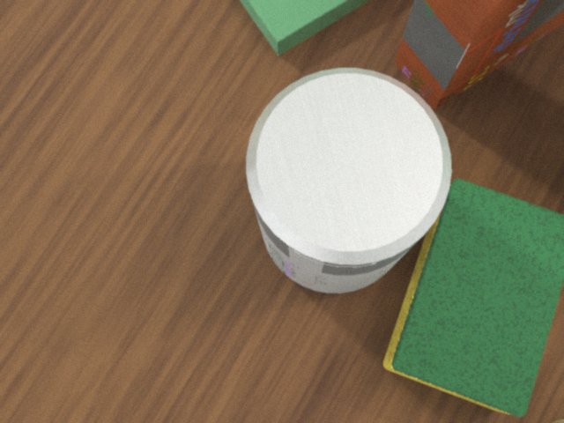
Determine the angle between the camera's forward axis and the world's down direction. 13 deg.
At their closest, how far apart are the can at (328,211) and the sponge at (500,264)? 0.9 cm.
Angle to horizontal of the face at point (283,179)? 0 deg.
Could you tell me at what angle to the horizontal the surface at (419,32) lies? 90 deg.
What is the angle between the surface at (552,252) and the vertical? 90 deg.
